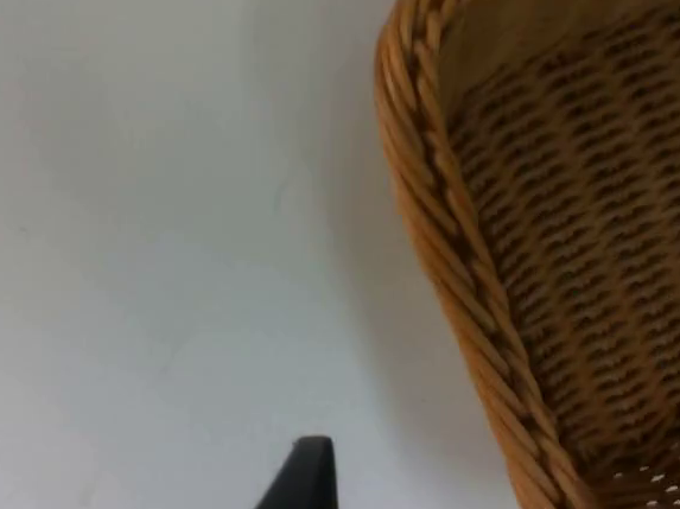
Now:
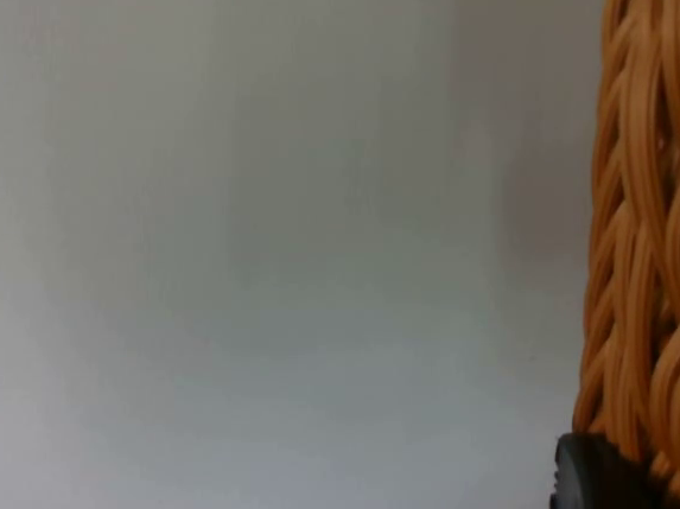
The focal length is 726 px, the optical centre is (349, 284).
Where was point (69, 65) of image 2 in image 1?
out of view
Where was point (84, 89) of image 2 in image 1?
out of view
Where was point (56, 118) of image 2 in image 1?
out of view
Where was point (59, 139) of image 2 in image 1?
out of view
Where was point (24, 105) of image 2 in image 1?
out of view
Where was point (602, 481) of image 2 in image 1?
on the gripper
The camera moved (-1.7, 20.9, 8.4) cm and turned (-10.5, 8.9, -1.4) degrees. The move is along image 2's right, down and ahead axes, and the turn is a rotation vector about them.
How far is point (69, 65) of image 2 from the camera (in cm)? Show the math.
Match in image 1: out of view, so can't triangulate
Depth ≈ 18.6 cm
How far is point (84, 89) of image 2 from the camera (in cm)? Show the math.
Match in image 1: out of view, so can't triangulate
Depth ≈ 18.9 cm
